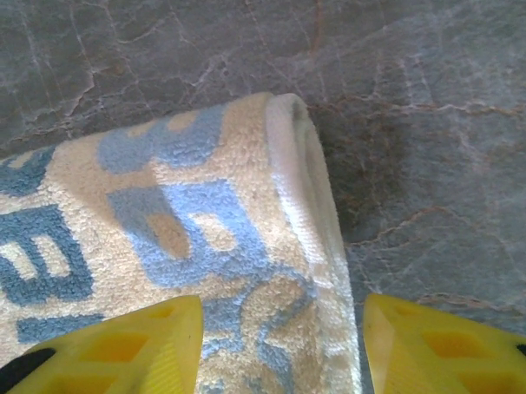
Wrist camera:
Operator: Is the blue-lettered cloth near (156, 229) sitting left or right of the fingertips?
Robot: left
Operator: How far does the arm still need to advance before the fingertips are even with the blue-lettered cloth near (156, 229) in centimetres?
Robot: 1.3
Operator: Q: Based on the wrist camera image, which vertical direction must the end effector shift to point directly at the blue-lettered cloth near (156, 229)?
Robot: up
